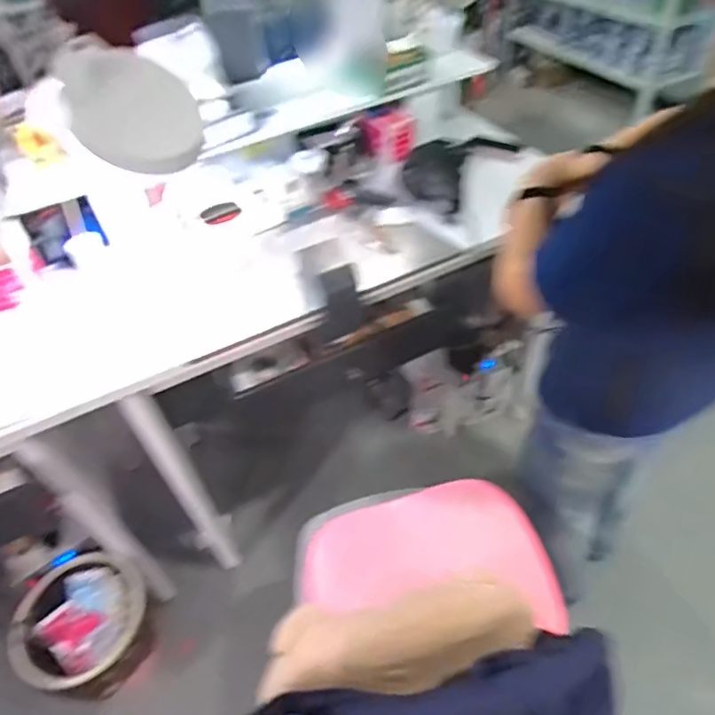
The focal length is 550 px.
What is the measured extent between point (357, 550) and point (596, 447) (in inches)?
19.19

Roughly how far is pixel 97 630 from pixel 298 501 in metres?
0.66

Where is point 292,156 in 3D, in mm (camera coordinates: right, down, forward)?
(-168, -518, 1408)

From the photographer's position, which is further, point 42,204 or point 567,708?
point 42,204

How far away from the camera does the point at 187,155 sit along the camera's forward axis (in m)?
0.94

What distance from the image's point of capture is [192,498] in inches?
60.26

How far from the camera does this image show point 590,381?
85.1 cm

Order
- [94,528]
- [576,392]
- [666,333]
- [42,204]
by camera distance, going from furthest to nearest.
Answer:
1. [94,528]
2. [42,204]
3. [576,392]
4. [666,333]

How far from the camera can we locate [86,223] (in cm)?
117.9

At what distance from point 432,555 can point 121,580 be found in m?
0.83

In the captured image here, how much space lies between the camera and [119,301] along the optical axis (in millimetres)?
1313

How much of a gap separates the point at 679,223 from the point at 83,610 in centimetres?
140.9

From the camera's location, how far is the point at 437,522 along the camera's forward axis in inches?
40.23

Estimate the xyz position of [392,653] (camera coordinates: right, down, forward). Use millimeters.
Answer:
(42, 353, 652)

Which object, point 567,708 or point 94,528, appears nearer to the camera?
point 567,708

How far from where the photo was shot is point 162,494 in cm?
151.6

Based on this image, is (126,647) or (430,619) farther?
(126,647)

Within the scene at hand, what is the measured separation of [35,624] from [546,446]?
117.3cm

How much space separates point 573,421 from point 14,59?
1.28 m

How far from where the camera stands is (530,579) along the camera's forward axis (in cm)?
95.1

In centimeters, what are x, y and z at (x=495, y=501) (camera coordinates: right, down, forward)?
(25.6, 26.7, 101.4)

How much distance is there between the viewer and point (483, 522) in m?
1.01

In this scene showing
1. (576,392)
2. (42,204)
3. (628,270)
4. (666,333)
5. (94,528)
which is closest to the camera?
(628,270)
